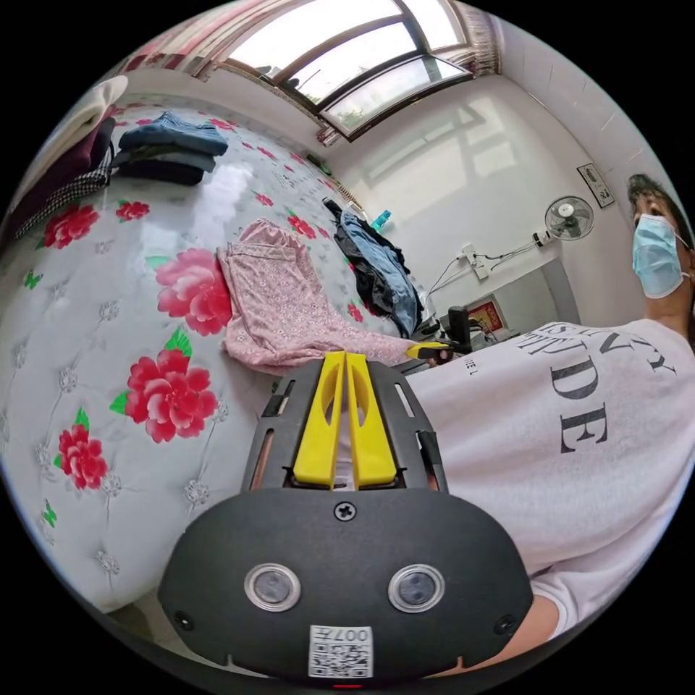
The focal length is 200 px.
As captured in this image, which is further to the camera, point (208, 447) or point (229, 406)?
point (229, 406)

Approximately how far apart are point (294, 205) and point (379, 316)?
60.6 cm

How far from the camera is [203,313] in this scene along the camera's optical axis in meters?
0.28

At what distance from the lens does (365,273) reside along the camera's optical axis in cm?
85.7

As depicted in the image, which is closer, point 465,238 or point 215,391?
point 215,391

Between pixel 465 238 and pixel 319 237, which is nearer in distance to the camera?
pixel 319 237

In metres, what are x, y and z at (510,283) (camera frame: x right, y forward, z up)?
(1.347, 1.323, 0.581)

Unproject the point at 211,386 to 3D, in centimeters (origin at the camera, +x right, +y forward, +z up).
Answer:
(-19.7, 25.1, -4.8)

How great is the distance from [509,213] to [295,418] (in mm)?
2051

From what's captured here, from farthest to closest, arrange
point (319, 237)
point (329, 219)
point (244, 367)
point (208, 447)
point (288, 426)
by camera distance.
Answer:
1. point (329, 219)
2. point (319, 237)
3. point (244, 367)
4. point (208, 447)
5. point (288, 426)

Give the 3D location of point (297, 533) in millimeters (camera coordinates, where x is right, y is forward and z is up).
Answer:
(-14, 40, -47)

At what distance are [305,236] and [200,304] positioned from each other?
0.52 m

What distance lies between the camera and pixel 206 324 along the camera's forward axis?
0.28 meters

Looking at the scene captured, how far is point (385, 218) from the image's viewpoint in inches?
59.67

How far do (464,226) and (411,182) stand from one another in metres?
0.62

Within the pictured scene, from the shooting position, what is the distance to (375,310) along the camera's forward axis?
82.2 cm

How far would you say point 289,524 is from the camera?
4.1 cm

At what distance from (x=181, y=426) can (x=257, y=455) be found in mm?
229

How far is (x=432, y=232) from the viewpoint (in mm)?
1474

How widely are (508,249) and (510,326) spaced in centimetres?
67.4

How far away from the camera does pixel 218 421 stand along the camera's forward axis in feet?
0.78

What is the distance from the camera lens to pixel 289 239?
0.48 m

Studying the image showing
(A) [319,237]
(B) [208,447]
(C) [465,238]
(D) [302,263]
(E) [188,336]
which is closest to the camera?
(B) [208,447]
